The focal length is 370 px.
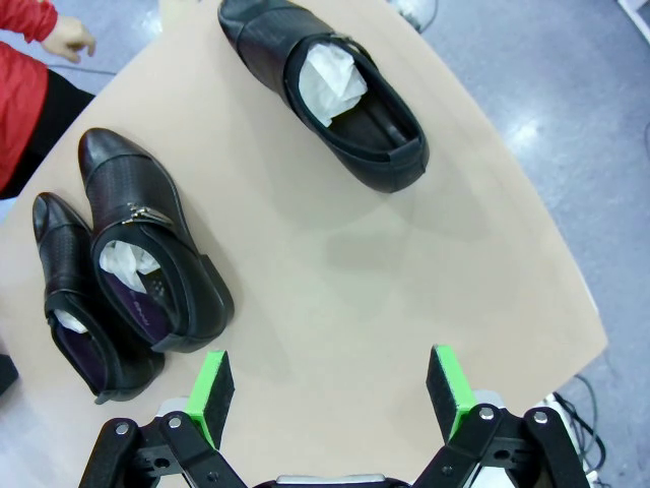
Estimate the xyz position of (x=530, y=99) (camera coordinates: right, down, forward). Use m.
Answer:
(0.756, -0.557, 1.121)

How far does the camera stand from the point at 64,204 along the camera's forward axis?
0.368m

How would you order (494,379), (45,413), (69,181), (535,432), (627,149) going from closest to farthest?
(535,432) < (494,379) < (69,181) < (45,413) < (627,149)

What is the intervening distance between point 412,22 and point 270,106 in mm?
1137

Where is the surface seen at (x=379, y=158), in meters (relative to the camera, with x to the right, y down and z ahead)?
(0.039, -0.066, 0.251)

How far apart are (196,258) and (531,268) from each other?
328mm

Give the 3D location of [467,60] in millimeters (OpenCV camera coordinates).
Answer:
(521, -693, 1143)

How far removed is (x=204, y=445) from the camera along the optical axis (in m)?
0.080

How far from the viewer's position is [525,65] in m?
1.112

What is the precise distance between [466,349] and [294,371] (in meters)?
0.178

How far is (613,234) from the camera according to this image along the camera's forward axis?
3.616 feet

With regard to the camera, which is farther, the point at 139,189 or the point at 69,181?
the point at 69,181

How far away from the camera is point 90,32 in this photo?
1.308m

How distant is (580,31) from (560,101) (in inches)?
15.65

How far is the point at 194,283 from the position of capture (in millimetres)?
308

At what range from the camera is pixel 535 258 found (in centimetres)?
32.7

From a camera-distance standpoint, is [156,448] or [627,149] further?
[627,149]

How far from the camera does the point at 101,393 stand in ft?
0.947

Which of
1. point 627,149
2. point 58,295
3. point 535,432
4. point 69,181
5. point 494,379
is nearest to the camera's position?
point 535,432

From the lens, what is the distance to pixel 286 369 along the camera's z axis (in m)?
0.368

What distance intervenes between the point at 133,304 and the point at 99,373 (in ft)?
0.314

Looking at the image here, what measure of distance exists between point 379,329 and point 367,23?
0.313 meters

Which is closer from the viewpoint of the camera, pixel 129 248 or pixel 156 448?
pixel 156 448
